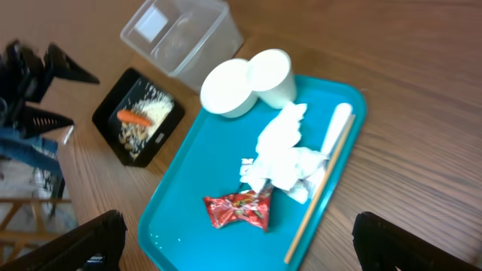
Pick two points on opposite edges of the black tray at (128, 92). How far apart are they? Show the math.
Physical size ~ 19.4 cm
Edges: (112, 149), (159, 87)
Size in the image = sqrt((159 - 112)**2 + (149 - 87)**2) = 78 px
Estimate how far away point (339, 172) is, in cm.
34.1
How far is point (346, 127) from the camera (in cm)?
36.7
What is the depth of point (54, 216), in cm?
198.0
